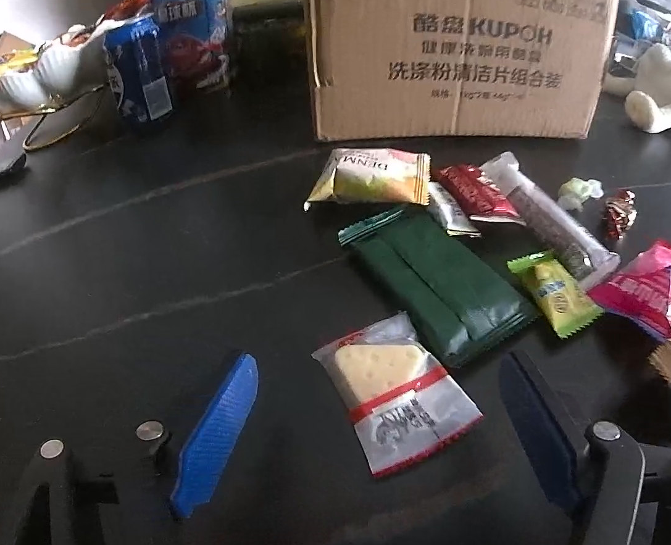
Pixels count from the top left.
black table pixel ... x=104, y=267
distance from camera to point x=358, y=542 (cm) ... 10
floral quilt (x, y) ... Not visible
pixel of the cracker packet ... x=400, y=400
